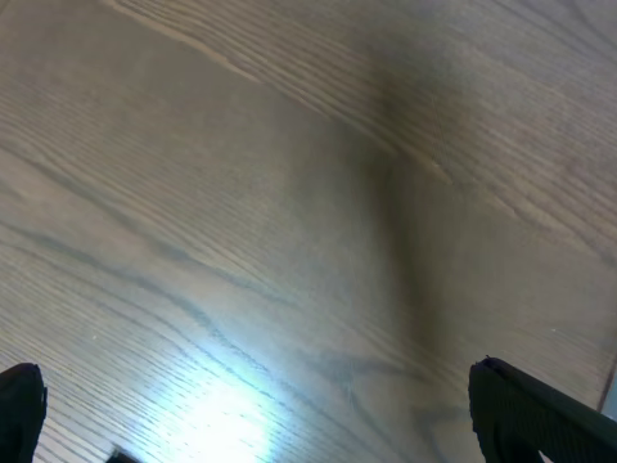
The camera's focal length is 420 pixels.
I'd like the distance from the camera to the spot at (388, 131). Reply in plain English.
The depth is 45 cm.
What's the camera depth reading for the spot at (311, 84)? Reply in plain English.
Roughly 45 cm.
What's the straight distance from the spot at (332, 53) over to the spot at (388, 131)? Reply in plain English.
roughly 11 cm
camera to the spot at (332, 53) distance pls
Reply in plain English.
46 cm, roughly.
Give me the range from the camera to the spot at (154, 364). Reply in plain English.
Somewhere near 39 cm.
